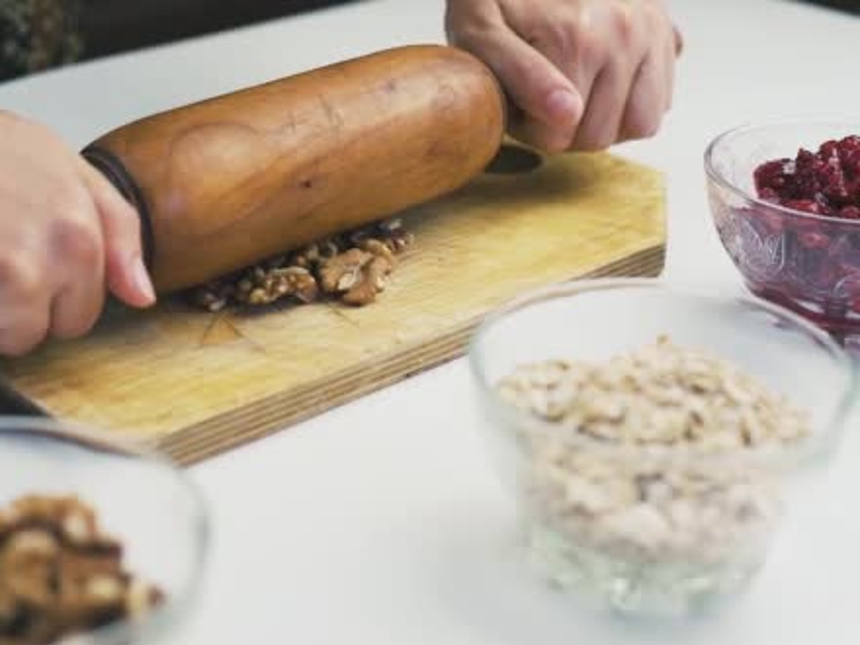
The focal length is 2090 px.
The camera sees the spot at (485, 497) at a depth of 69 cm.
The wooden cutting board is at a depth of 75 cm.
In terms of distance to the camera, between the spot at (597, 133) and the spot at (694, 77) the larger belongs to the spot at (694, 77).
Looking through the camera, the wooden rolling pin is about 77 cm away.
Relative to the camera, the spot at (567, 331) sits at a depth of 69 cm.
